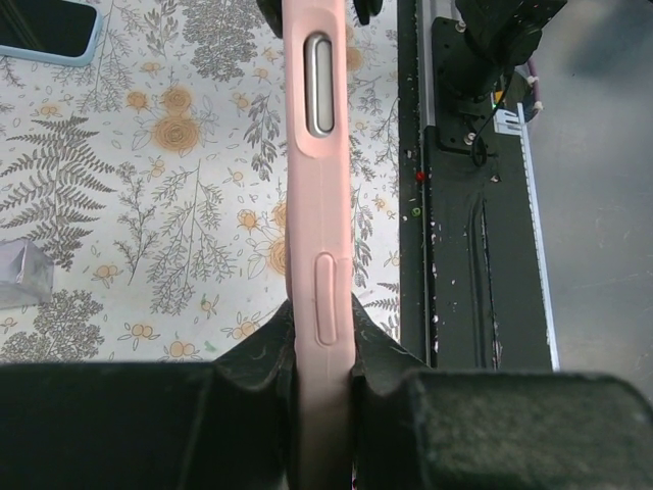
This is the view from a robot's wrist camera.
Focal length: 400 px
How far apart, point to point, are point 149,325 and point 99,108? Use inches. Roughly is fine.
Approximately 9 in.

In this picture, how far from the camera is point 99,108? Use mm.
Approximately 394 mm.

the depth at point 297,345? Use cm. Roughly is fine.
Approximately 8 cm.

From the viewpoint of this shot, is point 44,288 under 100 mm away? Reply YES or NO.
NO.

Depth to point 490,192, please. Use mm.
Approximately 440 mm.

